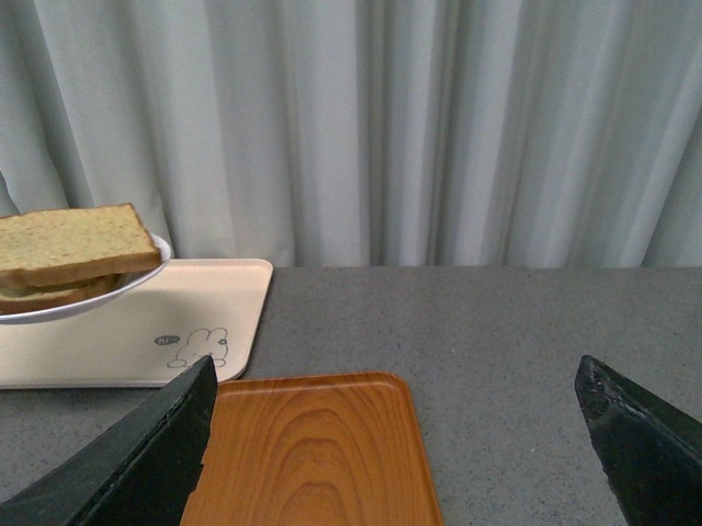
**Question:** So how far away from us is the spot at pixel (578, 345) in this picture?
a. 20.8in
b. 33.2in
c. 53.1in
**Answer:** a

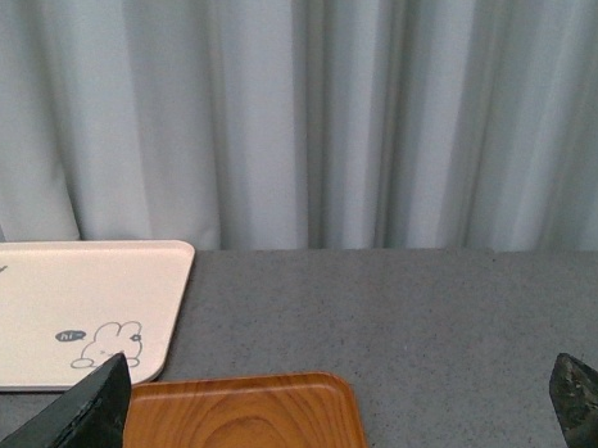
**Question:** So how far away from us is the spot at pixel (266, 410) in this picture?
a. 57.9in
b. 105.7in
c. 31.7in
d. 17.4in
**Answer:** d

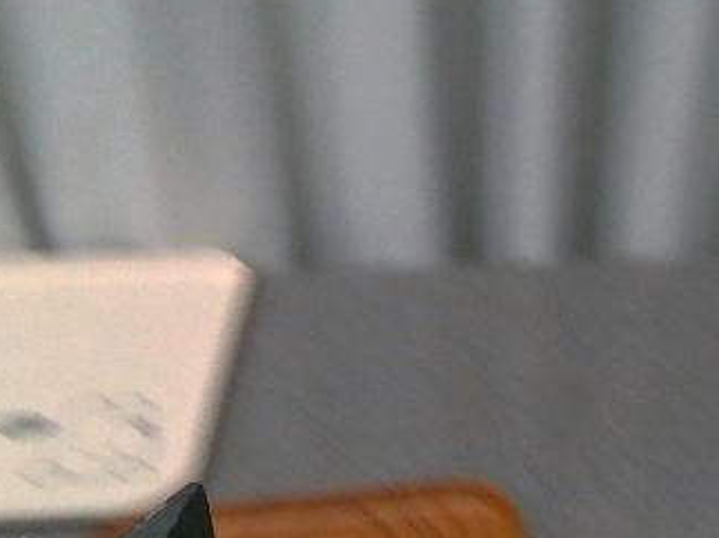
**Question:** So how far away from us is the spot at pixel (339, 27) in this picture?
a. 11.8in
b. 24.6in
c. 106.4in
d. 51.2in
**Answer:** b

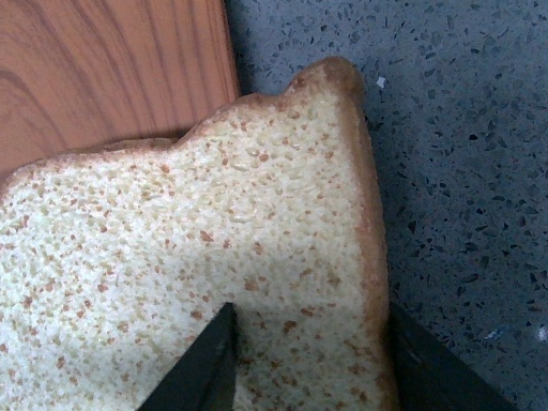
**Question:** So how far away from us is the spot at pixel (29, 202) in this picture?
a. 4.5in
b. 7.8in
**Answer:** a

